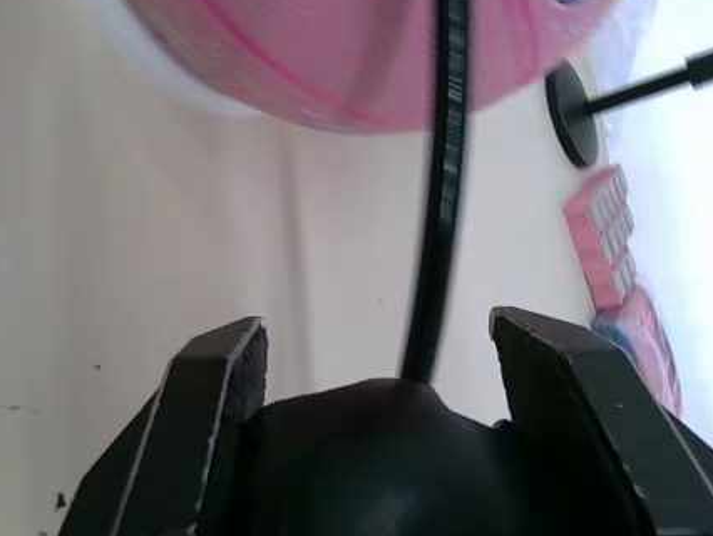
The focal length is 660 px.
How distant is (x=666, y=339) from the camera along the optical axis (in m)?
0.692

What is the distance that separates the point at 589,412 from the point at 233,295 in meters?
0.175

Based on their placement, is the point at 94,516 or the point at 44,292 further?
the point at 44,292

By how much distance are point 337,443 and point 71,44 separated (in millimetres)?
178

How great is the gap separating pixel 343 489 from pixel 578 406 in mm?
27

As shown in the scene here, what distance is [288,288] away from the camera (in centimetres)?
25.3

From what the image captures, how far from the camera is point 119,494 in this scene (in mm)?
61

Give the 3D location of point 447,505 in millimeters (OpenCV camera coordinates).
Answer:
(10, 25, 70)

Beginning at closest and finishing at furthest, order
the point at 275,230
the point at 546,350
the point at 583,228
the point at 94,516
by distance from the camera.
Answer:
the point at 94,516 < the point at 546,350 < the point at 275,230 < the point at 583,228

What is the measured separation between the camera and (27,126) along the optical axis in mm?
182

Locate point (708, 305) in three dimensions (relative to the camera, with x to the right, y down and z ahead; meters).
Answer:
(0.356, 0.039, 0.677)

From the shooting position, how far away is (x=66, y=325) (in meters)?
0.178

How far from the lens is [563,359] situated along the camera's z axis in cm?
7.7

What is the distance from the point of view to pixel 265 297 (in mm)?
242

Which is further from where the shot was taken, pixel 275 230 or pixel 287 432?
pixel 275 230

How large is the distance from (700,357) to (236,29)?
0.648 m

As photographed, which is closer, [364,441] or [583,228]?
[364,441]

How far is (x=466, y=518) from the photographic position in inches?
2.72

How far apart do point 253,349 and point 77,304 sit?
112 mm

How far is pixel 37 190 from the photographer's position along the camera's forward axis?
0.181m

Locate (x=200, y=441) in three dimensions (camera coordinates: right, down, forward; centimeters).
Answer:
(-1.6, 1.8, 6.7)

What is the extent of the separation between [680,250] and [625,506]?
71.0 centimetres

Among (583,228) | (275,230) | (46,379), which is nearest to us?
(46,379)
